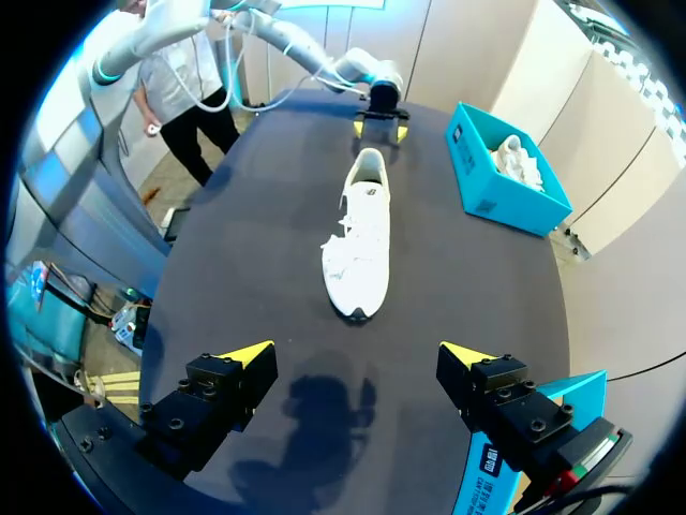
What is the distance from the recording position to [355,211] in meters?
0.342

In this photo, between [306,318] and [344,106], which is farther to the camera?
[344,106]

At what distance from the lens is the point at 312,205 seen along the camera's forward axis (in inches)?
17.60

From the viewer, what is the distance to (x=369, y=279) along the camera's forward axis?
324 mm

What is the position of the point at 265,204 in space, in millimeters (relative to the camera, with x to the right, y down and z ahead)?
(-195, -126, 437)

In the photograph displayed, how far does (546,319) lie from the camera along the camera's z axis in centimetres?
39.1

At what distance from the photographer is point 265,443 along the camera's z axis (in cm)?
25.0

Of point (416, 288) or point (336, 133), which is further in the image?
point (336, 133)

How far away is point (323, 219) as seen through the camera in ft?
1.425

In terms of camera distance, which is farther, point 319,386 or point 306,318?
point 306,318

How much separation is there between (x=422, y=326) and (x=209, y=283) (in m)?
0.391

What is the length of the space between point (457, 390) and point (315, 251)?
0.350m

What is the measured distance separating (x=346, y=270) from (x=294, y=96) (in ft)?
2.617

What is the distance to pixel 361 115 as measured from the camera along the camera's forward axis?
476 millimetres

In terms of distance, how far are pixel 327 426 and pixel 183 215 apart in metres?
1.115

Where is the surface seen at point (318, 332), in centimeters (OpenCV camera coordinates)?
(-6.2, 10.7, 34.3)

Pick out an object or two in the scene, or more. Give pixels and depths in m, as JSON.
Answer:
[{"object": "shoe", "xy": [360, 241], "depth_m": 0.331}]

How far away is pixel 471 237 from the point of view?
458 mm
